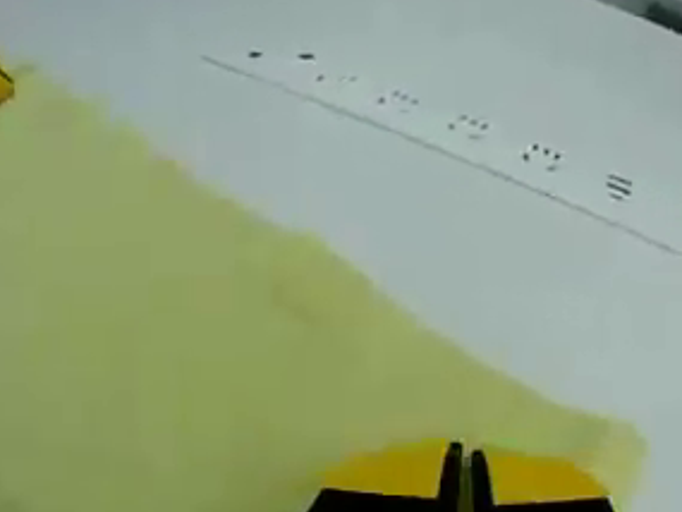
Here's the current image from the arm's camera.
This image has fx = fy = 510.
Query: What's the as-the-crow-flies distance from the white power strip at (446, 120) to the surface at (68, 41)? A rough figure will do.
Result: Around 0.28 meters
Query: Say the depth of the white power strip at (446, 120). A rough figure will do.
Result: Around 0.25 meters
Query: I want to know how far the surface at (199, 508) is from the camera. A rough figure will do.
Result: Around 0.10 meters
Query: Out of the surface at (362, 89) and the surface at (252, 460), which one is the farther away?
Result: The surface at (362, 89)
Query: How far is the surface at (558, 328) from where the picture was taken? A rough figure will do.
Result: Around 0.15 meters
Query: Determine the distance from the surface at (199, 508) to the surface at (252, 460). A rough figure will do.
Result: Around 0.02 meters
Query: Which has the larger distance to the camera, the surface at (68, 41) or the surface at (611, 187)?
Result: The surface at (68, 41)
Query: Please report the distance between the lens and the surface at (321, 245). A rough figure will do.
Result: Around 0.17 meters
